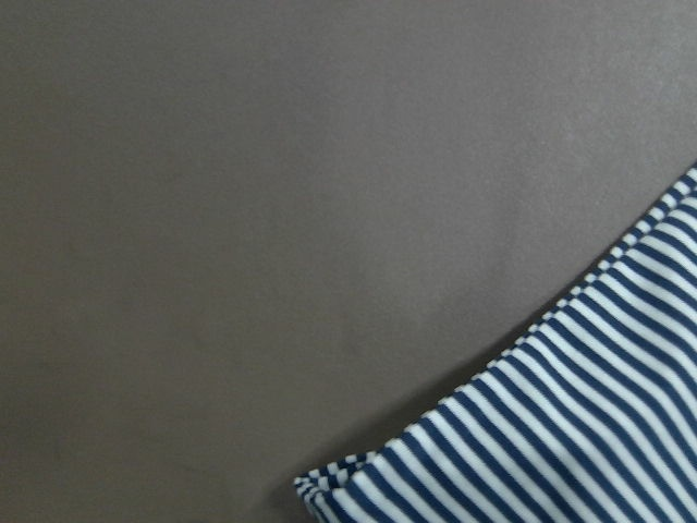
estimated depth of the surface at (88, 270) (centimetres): 16.2
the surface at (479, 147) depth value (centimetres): 17.3
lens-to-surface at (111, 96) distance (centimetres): 16.0
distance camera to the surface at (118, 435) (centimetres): 16.2
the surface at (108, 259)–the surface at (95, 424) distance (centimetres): 5.3
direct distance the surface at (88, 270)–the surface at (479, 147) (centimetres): 13.5
